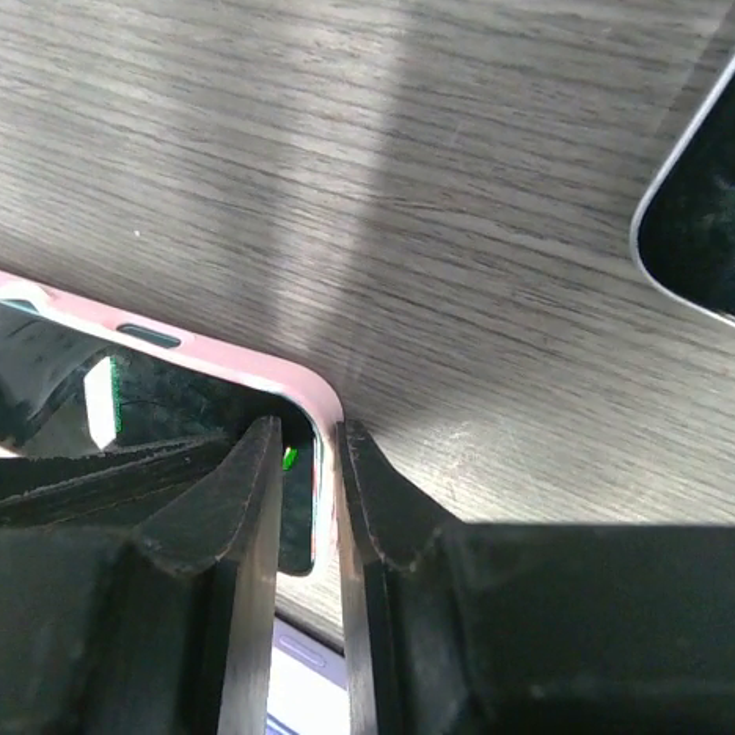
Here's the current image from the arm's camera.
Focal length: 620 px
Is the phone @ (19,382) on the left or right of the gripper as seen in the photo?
left
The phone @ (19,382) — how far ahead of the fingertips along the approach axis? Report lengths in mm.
30
